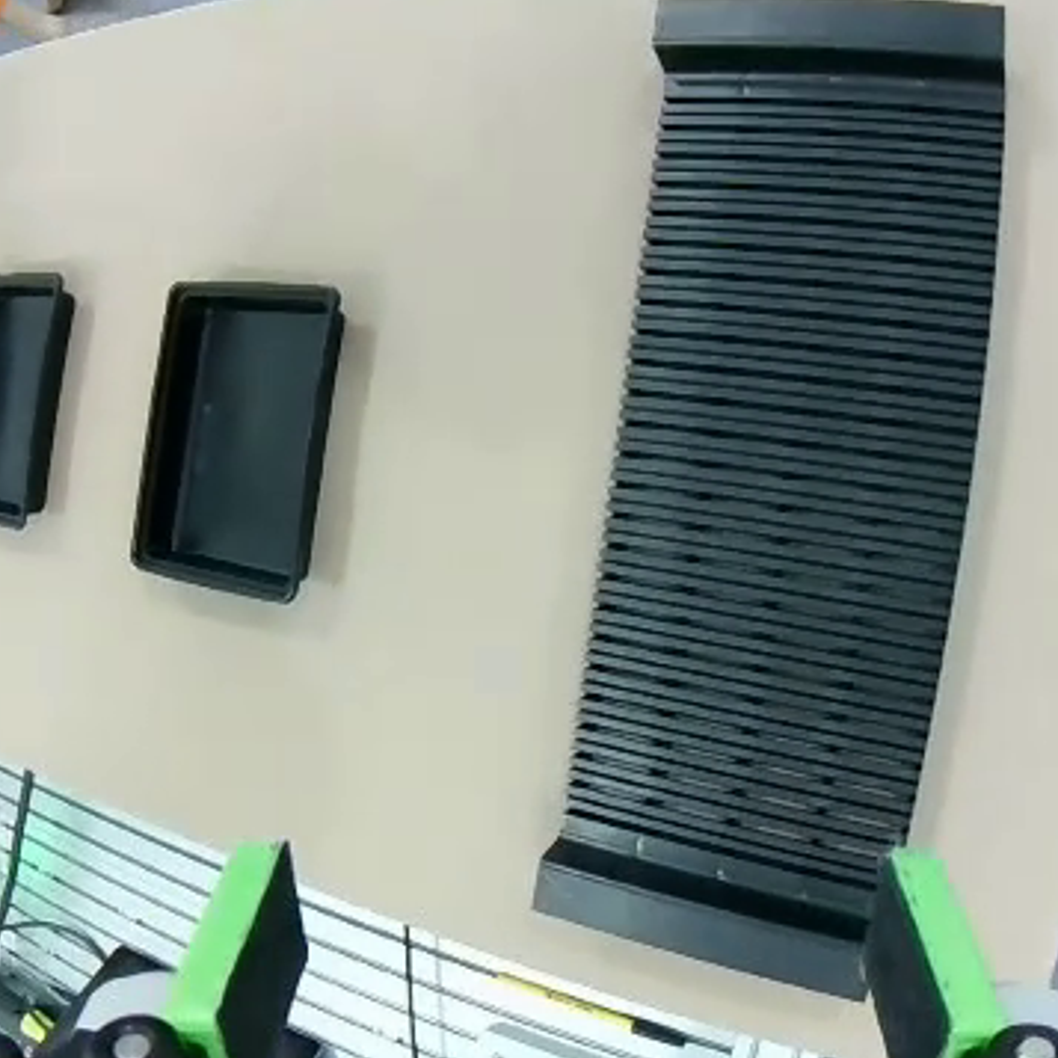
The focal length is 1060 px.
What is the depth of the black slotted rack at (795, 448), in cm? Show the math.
Physical size ≈ 17.6 cm
Edge pixels: (614, 460), (963, 509)
Size in the image = √((963 − 614)² + (509 − 460)²) = 352 px
Distance = focal length × physical size / size in the image = 1060 × 17.6 / 352 = 53.0 cm
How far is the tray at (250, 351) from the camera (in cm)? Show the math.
Physical size ≈ 19.2 cm
Edge pixels: (215, 589), (257, 287)
Size in the image = √((257 − 215)² + (589 − 287)²) = 305 px
Distance = focal length × physical size / size in the image = 1060 × 19.2 / 305 = 66.7 cm
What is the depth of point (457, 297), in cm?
59.8
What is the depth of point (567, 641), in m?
0.576
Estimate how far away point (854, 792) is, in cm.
49.4
